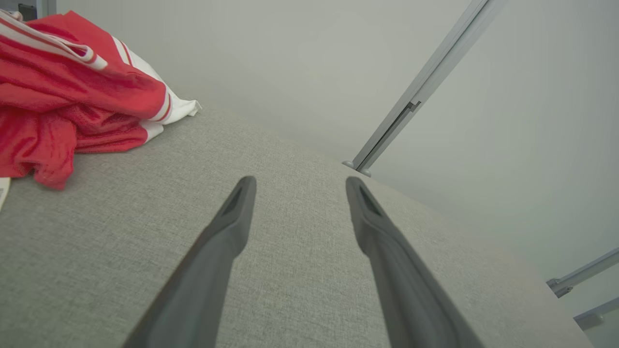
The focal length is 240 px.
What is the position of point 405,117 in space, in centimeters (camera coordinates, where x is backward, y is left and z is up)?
(-69.6, -28.5, 14.2)

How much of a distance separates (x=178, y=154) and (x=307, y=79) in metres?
0.471

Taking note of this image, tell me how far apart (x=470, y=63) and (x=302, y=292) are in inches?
27.14

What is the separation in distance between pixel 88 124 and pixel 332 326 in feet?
0.935

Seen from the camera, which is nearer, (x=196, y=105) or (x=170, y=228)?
(x=170, y=228)

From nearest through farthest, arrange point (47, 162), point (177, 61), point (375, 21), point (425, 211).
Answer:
point (47, 162)
point (425, 211)
point (375, 21)
point (177, 61)

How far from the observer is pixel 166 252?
0.631 ft

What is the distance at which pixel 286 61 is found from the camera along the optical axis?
0.640 meters

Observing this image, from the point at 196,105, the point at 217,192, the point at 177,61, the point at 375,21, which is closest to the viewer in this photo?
the point at 217,192

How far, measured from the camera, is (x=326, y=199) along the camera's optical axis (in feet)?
1.102

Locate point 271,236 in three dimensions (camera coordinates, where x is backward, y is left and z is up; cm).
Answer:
(-24.8, 3.8, -7.4)

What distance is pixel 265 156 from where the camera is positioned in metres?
0.355

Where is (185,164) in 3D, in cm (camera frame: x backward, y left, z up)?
(-26.9, 13.9, 0.2)

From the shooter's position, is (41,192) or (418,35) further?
(418,35)

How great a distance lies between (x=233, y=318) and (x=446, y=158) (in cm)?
76.8

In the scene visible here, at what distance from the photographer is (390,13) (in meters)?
0.561

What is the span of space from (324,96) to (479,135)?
47.6cm

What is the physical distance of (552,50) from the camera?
563 millimetres

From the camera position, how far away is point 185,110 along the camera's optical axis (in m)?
0.324

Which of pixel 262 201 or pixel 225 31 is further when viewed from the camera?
pixel 225 31

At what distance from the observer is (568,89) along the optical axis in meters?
0.600

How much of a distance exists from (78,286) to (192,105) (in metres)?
0.249

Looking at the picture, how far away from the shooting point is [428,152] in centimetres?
74.3
